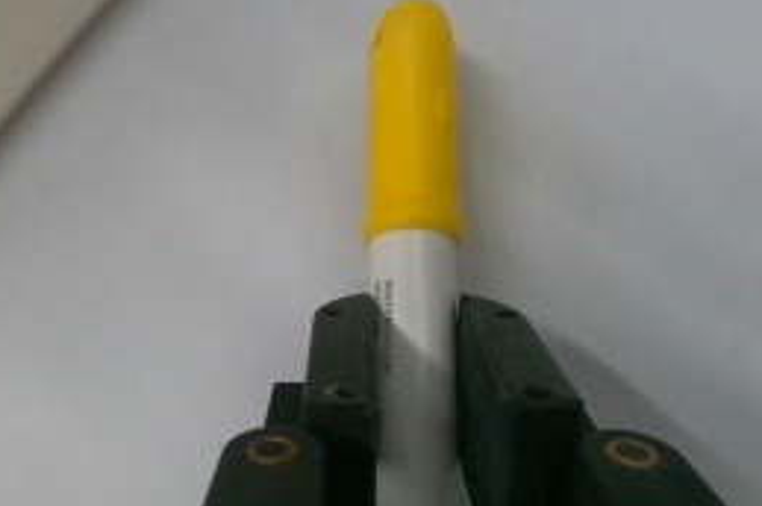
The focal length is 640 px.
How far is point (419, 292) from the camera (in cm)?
9.3
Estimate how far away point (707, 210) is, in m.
0.120
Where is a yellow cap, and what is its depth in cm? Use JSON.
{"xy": [413, 125], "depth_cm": 9.6}
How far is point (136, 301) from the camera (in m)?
0.137
